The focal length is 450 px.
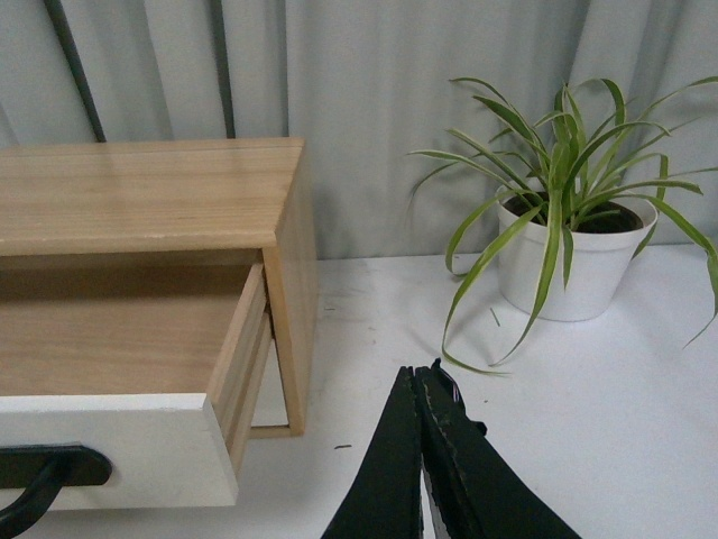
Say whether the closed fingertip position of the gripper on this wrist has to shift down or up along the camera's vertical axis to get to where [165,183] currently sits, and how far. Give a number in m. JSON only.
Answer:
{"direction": "up", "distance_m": 0.104}

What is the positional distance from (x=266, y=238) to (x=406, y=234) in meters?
0.417

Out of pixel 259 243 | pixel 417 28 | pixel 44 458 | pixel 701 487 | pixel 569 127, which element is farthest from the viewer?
pixel 417 28

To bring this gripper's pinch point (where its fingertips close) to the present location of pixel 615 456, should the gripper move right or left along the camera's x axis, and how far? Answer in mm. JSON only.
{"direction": "right", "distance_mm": 224}

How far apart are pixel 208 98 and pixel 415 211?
323 mm

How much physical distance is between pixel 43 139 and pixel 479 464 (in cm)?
68.1

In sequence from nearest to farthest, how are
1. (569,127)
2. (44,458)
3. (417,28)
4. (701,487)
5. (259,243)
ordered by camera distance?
(44,458), (259,243), (701,487), (569,127), (417,28)

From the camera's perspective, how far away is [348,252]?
2.364 feet

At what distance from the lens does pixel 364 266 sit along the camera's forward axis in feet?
2.325

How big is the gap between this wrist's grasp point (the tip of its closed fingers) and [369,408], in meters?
0.373

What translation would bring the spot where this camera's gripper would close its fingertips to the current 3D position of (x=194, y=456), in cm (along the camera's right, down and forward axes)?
(-8.6, 6.3, 10.9)

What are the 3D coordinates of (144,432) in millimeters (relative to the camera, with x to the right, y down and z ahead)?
(-97, 71, 199)

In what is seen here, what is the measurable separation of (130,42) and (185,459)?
510 millimetres

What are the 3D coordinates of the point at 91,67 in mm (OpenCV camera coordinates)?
(-314, -242, 518)

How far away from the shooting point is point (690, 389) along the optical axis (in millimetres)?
466

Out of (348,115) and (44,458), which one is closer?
(44,458)

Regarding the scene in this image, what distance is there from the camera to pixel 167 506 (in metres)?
0.232

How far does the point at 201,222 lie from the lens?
0.320 m

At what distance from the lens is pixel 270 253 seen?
312 millimetres

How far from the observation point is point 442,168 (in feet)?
2.056

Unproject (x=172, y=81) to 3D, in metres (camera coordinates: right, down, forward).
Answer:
(-0.225, -0.233, 0.533)

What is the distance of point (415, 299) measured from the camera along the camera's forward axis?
62.6 cm

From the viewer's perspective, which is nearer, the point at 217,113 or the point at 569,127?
the point at 569,127

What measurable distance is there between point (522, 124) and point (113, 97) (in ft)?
1.705

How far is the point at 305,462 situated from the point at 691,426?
0.370 metres

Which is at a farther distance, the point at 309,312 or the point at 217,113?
the point at 217,113

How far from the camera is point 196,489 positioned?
0.224 m
